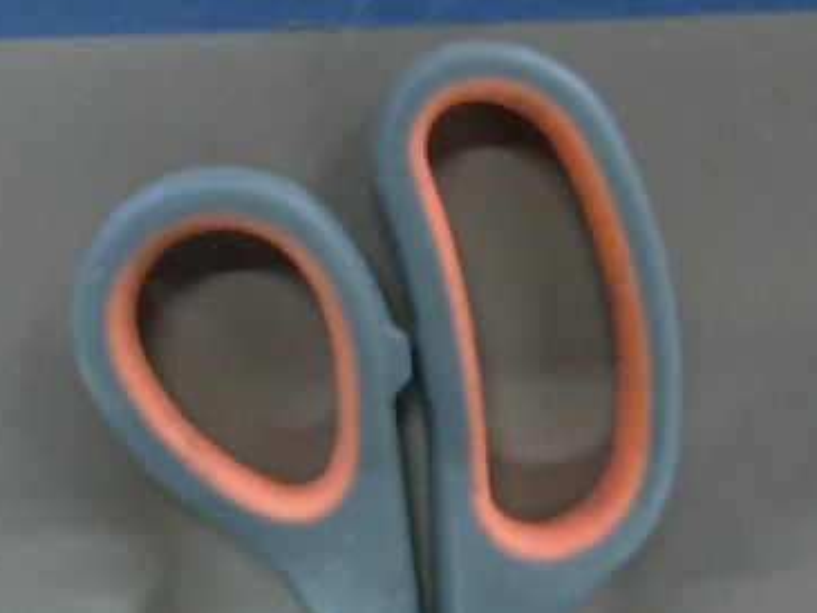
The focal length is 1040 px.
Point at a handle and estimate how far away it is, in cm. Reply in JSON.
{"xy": [513, 576], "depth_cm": 14.1}
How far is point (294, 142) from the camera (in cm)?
14.4
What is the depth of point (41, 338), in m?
0.147
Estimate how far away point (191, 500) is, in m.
0.142
